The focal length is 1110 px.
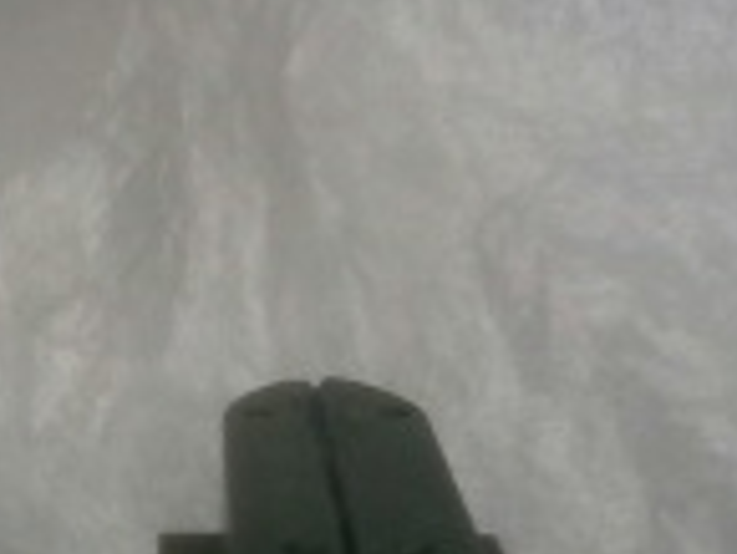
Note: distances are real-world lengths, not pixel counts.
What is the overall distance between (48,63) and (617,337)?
82 mm

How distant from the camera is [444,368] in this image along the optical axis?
13.2 centimetres

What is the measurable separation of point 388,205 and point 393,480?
58 millimetres

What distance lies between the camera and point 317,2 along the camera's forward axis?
0.155 meters

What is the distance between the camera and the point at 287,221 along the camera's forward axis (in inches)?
5.52

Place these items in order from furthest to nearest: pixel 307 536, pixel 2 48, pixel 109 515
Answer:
pixel 2 48, pixel 109 515, pixel 307 536

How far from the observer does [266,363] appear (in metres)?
0.132

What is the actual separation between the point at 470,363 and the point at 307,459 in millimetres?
44

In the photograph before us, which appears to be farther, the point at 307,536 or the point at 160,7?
the point at 160,7

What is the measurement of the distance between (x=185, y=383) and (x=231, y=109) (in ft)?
0.127

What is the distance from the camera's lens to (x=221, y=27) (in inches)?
6.01

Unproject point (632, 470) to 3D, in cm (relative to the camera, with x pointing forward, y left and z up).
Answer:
(12.7, -2.9, -2.2)

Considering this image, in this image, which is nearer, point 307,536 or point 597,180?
point 307,536

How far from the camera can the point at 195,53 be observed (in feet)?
0.494

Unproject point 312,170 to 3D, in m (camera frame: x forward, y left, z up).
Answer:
(0.144, 0.008, 0.013)

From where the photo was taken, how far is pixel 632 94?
5.89 inches

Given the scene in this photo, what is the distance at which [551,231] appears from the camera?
0.461ft

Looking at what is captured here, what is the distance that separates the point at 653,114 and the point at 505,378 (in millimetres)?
41

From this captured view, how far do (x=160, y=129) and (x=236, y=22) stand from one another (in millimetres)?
19

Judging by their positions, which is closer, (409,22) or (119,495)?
(119,495)

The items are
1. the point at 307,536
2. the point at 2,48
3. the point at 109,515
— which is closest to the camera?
the point at 307,536

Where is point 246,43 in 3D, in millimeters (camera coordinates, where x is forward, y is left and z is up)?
(152, 17, 31)

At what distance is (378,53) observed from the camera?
0.497ft
